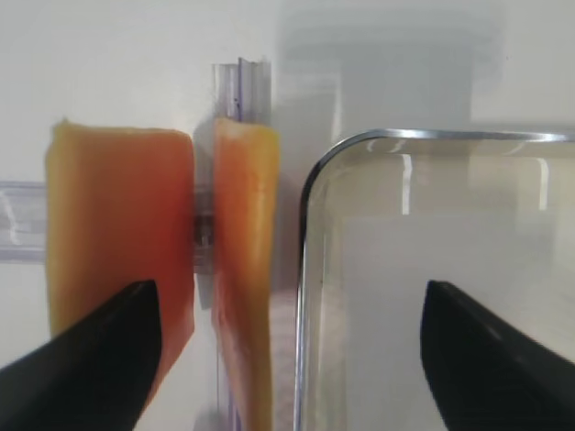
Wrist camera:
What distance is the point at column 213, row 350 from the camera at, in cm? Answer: 20.9 cm.
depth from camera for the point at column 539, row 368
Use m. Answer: 0.079 m.
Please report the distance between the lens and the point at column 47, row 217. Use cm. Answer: 19.6 cm.
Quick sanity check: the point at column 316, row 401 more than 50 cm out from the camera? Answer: Nope.
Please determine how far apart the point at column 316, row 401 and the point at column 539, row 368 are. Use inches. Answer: 5.8 in.
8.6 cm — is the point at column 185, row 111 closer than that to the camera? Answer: Nope.
